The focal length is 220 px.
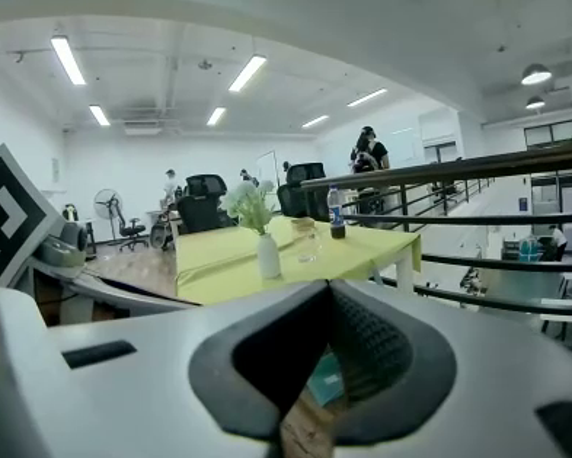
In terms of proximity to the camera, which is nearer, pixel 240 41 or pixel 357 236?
pixel 357 236

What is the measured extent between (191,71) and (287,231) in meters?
4.116

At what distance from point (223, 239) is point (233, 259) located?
43.5cm

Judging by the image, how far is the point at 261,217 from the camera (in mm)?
640

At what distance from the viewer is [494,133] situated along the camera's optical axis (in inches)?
151.85

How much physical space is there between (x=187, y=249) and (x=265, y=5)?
5.246 feet

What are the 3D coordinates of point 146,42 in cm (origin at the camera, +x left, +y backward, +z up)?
(234.8, -242.1, 264.8)

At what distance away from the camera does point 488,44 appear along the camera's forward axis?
1.758m

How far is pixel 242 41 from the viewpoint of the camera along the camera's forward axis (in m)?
2.752

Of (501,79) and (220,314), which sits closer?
(220,314)

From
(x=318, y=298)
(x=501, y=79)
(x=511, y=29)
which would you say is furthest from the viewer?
(x=501, y=79)

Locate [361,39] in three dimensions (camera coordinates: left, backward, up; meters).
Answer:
(-0.648, -1.449, 1.726)

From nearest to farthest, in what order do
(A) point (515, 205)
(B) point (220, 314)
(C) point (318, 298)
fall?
(B) point (220, 314) < (C) point (318, 298) < (A) point (515, 205)

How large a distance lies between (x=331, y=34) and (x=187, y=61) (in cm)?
313.3

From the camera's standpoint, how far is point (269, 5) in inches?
39.89

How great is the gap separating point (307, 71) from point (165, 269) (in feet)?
14.448

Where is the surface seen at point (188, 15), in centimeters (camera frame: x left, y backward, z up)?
(69.1, -93.2, 125.2)

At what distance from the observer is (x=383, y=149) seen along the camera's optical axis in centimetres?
216.2

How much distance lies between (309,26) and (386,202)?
1.854 metres

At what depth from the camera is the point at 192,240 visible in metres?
1.320

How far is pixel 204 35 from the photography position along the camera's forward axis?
2516 mm

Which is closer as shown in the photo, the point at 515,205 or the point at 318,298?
the point at 318,298

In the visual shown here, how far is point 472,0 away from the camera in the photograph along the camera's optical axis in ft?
3.759
